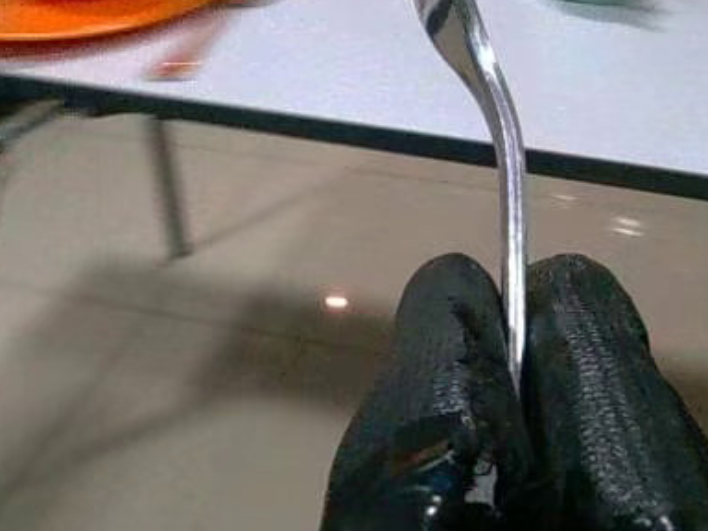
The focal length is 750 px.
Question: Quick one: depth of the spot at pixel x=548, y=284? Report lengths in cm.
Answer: Around 8 cm

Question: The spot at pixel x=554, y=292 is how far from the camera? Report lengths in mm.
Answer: Around 81 mm

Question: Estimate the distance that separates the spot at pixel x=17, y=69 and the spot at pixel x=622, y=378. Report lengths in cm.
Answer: Around 48 cm

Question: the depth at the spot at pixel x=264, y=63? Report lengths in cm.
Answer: Around 48 cm

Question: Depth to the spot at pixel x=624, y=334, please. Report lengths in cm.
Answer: Around 7 cm

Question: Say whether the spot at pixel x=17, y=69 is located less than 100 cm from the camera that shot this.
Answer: Yes

